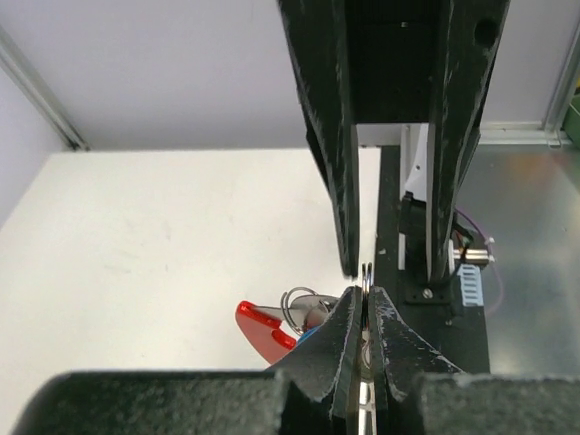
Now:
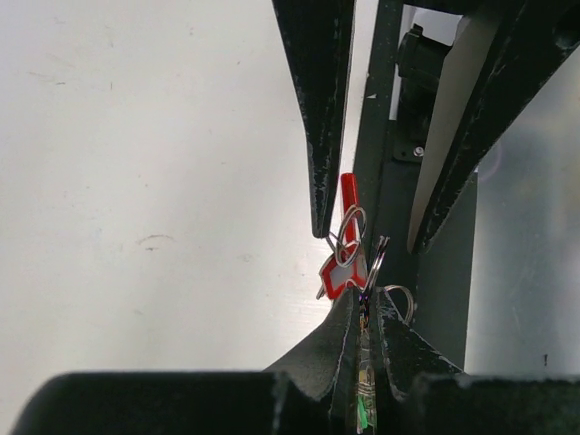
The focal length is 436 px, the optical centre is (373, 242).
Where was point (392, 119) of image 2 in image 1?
[401, 269]
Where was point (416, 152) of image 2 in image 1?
[425, 294]
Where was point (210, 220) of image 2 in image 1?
hidden
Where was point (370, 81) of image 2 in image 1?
[379, 240]
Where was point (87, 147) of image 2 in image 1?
[144, 320]
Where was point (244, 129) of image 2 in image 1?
[275, 291]
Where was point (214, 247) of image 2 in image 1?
hidden
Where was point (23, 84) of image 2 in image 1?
[97, 275]
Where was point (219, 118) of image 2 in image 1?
[254, 285]
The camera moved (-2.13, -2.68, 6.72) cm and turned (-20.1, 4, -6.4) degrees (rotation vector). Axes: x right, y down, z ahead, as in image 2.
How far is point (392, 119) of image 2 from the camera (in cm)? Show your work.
Match in image 1: (401, 269)
Lens distortion: small
With the camera's turn undone = (401, 269) rotated by (20.1, -4, 6.4) degrees = (376, 114)
Disparity in x = 376 - 392 = -16 px
Pixels from centre = 376 - 373 = 3 px
Depth = (focal length * move right - pixels from centre * move ahead) / disparity = (436 * (-2.13) - 3 * 6.72) / (-16) = (-928.68 - 20.16) / (-16) = -948.84 / (-16) = 59.3 cm
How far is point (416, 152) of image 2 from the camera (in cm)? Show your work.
Match in image 1: (425, 294)
Lens distortion: small
With the camera's turn undone = (425, 294) rotated by (20.1, -4, 6.4) degrees = (397, 143)
Disparity in x = 397 - 416 = -19 px
Pixels from centre = 397 - 373 = 24 px
Depth = (focal length * move right - pixels from centre * move ahead) / disparity = (436 * (-2.13) - 24 * 6.72) / (-19) = (-928.68 - 161.28) / (-19) = -1089.96 / (-19) = 57.4 cm
